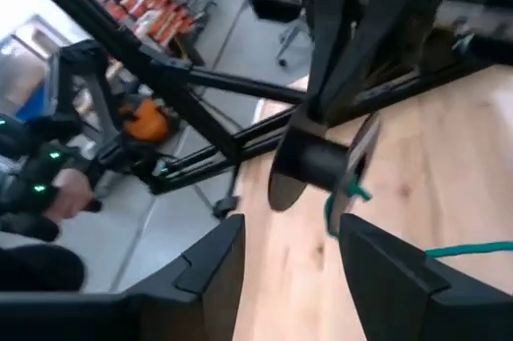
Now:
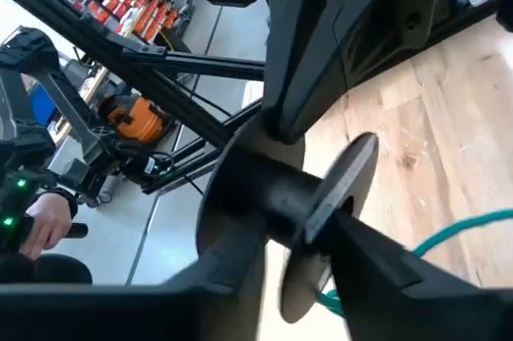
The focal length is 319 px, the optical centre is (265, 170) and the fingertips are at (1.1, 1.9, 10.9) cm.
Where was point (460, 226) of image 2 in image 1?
[449, 252]
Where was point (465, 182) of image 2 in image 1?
[456, 215]
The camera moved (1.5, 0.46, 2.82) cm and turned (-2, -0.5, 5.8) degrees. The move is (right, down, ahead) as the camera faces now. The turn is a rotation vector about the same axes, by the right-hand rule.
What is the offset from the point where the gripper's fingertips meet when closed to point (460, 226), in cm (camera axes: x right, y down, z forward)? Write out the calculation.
In image 1: (449, 252)
Lens distortion: small
Corrected for the turn = (449, 252) rotated by (2, 0.5, -5.8) degrees = (458, 222)
Disparity in y = 222 − 226 = -4 px, too small to triangulate
Depth ≈ 26.3 cm
Right of the camera = (x − centre x) × depth ÷ focal length = (460 − 265) × 26.3 ÷ 319 = 16.1 cm
Down from the camera = (y − centre y) × depth ÷ focal length = (226 − 170) × 26.3 ÷ 319 = 4.6 cm
Offset = (right, down, depth) − fingertips = (16.1, 4.6, 26.3) − (1.1, 1.9, 10.9) = (15.0, 2.7, 15.4) cm
Between the fingers? no
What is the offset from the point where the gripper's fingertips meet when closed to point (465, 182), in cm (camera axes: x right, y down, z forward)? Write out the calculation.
In image 1: (456, 215)
Lens distortion: small
Corrected for the turn = (456, 215) rotated by (2, 0.5, -5.8) degrees = (462, 184)
Disparity in x = 462 − 465 = -3 px, too small to triangulate
Depth ≈ 28.1 cm
Right of the camera ≈ 17.8 cm
Down from the camera ≈ 1.1 cm
Offset = (right, down, depth) − fingertips = (17.8, 1.1, 28.1) − (1.1, 1.9, 10.9) = (16.7, -0.8, 17.2) cm
Between the fingers? no
